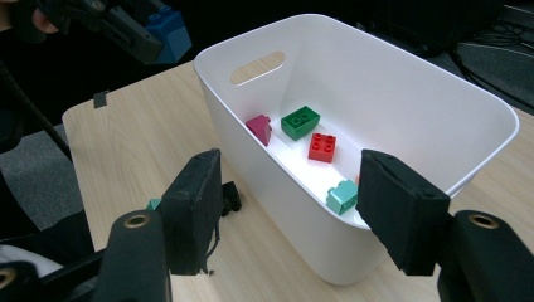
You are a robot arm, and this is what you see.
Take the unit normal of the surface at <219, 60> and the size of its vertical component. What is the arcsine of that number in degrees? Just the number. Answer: 3
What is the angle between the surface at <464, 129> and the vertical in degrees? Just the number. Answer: 6
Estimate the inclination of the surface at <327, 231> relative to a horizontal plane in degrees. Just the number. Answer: 87
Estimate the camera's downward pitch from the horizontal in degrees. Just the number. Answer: 49
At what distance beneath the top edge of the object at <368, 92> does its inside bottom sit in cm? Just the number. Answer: 14.2
